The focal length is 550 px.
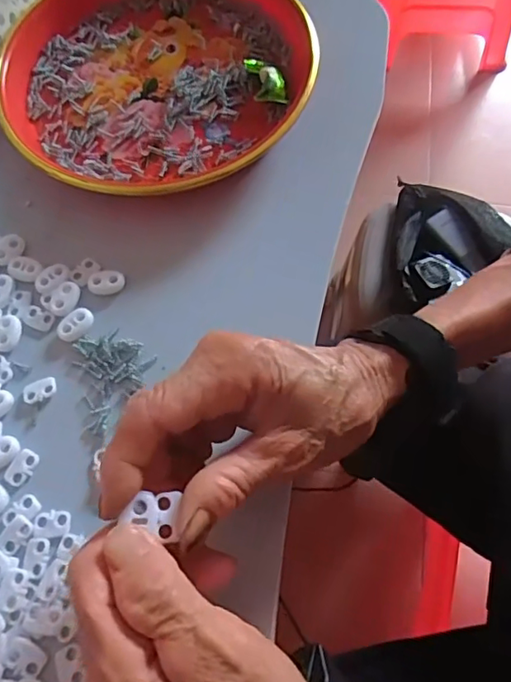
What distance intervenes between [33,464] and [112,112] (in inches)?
9.50

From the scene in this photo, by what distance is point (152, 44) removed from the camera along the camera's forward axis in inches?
15.75

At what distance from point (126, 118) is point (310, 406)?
262 mm

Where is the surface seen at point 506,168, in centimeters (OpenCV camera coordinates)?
(64.3, -44.3, 134.8)

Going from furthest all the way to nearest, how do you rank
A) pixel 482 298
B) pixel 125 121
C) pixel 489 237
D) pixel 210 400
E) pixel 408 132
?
pixel 408 132
pixel 489 237
pixel 125 121
pixel 482 298
pixel 210 400

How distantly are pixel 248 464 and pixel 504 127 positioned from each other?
1.379 m

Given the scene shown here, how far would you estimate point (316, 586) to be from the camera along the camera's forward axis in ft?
3.150

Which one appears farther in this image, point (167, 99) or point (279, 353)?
point (167, 99)

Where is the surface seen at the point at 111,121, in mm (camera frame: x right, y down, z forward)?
(-102, -155, 376)

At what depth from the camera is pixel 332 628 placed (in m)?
0.939

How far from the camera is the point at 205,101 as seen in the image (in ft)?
1.236

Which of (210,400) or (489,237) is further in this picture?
(489,237)

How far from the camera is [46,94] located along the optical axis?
389 millimetres

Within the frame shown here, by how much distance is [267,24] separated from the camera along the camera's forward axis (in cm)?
39.5

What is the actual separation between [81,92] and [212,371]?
0.279m

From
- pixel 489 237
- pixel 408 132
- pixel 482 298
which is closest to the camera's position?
pixel 482 298

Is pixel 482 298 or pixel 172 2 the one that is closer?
pixel 482 298

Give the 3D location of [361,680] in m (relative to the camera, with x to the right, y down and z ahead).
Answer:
(0.086, 0.270, 0.462)

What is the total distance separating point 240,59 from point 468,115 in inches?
43.71

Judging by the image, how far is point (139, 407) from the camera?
8.40 inches

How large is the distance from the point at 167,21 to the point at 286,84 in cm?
12.2

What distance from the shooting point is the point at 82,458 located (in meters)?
0.303

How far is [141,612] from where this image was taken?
0.619ft
